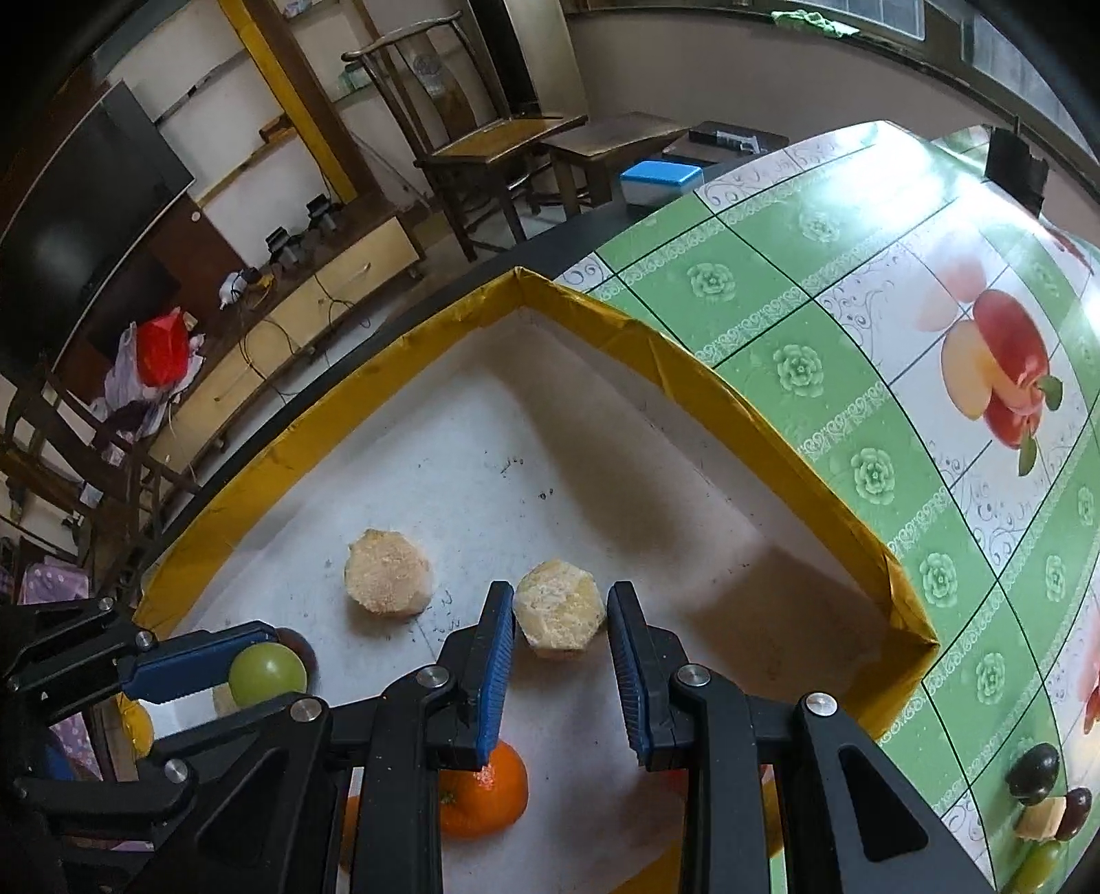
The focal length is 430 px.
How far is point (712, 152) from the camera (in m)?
0.72
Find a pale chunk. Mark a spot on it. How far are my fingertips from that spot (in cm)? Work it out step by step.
Where the fingertips would meet: pixel (556, 604), depth ~ 12.9 cm
Pale chunk: pixel (559, 606), depth ~ 11.1 cm
Ahead = object depth - fingertip depth = 11.1 - 12.9 = -1.8 cm
Right of the fingertips ~ 0.1 cm
Down from the fingertips ~ -0.5 cm
Distance = sqrt(ahead**2 + right**2 + down**2) = sqrt((-1.8)**2 + 0.1**2 + (-0.5)**2) = 1.9 cm
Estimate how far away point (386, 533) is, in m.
0.14
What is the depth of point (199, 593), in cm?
14.6
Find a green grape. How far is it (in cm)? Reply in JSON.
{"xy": [265, 672], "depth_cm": 9.3}
